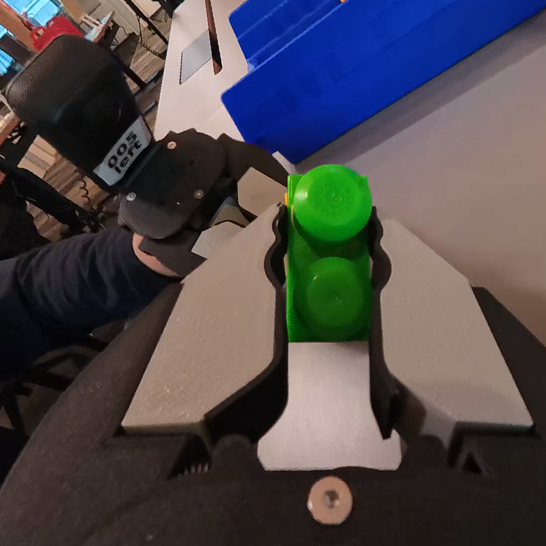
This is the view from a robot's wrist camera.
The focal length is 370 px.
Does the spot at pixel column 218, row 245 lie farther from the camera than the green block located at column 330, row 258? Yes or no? yes
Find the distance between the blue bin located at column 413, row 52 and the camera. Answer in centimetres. 28.6
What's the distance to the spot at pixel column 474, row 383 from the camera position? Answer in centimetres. 6.6
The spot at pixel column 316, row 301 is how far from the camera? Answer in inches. 4.8
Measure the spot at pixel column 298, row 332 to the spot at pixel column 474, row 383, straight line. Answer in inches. 3.0
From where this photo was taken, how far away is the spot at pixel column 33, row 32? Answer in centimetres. 379.3
